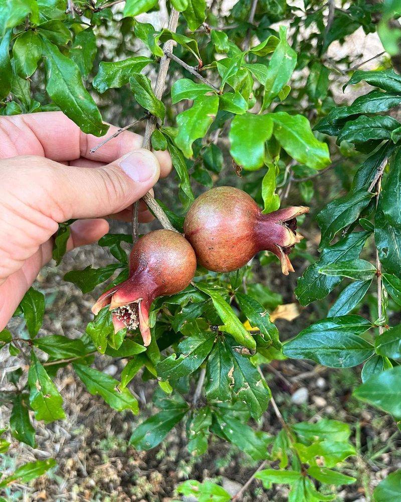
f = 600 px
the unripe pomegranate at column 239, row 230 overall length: 5cm.
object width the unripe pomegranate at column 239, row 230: 3cm.
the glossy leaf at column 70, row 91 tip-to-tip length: 5cm.
